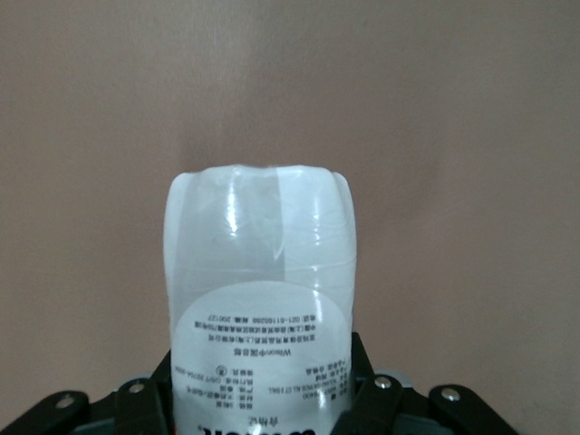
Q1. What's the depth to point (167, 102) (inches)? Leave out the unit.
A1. 8.0

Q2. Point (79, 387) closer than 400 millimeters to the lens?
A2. Yes.

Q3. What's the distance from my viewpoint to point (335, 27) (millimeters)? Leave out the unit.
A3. 200

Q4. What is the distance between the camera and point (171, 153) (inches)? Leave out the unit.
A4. 8.1

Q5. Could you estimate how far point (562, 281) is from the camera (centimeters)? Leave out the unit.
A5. 22.4

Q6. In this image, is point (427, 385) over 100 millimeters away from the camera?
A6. Yes.

